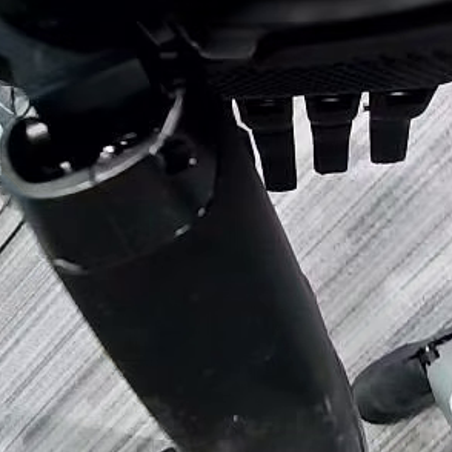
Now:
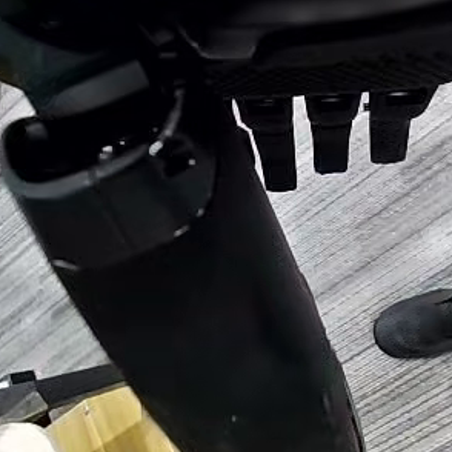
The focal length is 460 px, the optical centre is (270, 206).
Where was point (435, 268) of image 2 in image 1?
[398, 323]
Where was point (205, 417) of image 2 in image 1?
on the gripper
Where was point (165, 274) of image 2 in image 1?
on the gripper
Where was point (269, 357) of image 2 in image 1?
on the gripper
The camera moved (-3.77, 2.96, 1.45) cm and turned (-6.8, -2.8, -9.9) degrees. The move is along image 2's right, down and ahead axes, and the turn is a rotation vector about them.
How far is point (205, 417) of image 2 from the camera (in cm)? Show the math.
Same point in image 1: it moves with the camera, so can't triangulate
Depth by eye ≈ 8.0 cm
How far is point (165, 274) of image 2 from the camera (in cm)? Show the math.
Same point in image 1: it moves with the camera, so can't triangulate
Depth by eye ≈ 6.6 cm
